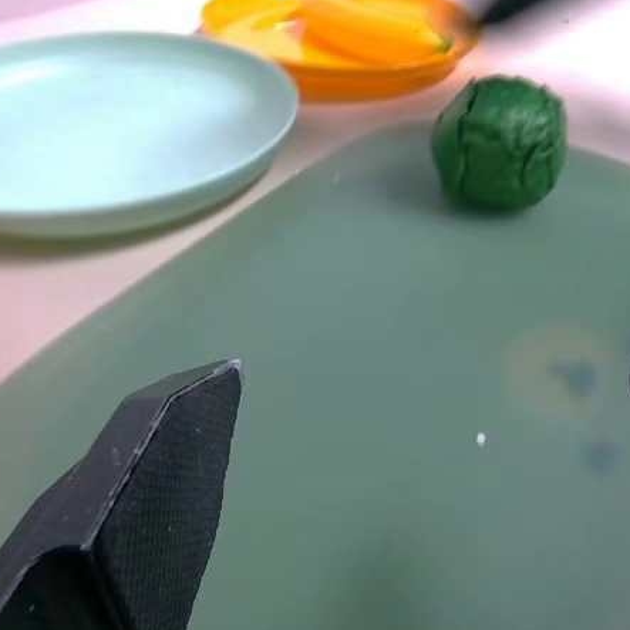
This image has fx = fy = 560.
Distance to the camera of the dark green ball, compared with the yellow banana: closer.
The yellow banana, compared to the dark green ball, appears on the left side in the image.
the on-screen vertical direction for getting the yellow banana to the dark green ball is down
